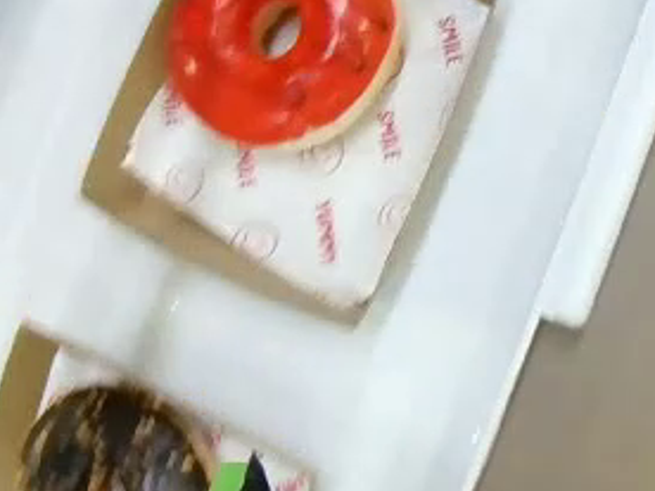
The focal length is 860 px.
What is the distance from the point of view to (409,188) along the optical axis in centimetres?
32.3

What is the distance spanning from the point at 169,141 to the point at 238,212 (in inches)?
1.80

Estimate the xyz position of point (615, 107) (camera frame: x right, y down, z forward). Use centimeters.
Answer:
(9.9, -4.8, 28.2)

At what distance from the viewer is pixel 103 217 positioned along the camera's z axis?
0.369 meters

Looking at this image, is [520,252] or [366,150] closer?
[520,252]

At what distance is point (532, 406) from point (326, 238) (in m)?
0.101

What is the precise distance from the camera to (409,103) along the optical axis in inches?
12.94

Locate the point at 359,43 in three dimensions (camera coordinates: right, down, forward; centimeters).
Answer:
(1.1, -7.3, 30.6)

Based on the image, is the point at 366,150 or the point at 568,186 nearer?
the point at 568,186

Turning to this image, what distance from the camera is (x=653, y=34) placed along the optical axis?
27.9 centimetres

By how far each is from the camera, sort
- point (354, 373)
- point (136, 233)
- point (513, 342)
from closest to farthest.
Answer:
point (513, 342), point (354, 373), point (136, 233)

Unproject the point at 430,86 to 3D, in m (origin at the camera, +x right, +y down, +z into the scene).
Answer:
(0.039, -0.061, 0.326)

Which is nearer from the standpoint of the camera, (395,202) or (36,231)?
(395,202)

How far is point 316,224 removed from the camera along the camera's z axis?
0.335 meters

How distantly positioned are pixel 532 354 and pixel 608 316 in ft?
0.103

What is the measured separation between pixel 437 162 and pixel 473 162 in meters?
0.014

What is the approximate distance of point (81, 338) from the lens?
365mm

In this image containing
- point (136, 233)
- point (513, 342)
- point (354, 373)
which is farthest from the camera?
point (136, 233)

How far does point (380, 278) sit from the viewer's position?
32.3 cm

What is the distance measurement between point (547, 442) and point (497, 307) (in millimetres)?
53

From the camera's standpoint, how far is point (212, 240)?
34.5 cm

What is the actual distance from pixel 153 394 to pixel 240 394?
0.036 metres

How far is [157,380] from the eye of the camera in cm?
35.0
